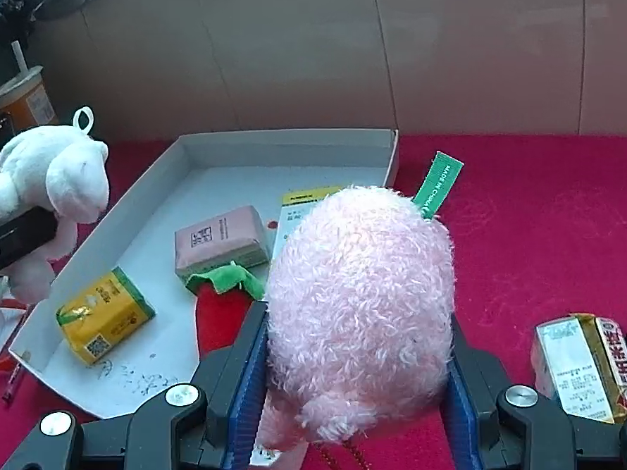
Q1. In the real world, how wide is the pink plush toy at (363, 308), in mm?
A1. Around 42 millimeters.

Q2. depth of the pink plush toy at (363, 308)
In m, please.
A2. Around 0.087 meters.

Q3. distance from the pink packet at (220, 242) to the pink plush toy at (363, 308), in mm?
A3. Around 253 millimeters.

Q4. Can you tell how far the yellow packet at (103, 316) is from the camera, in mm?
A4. Around 283 millimeters.

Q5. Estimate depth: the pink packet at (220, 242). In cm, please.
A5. Around 32.0 centimeters.

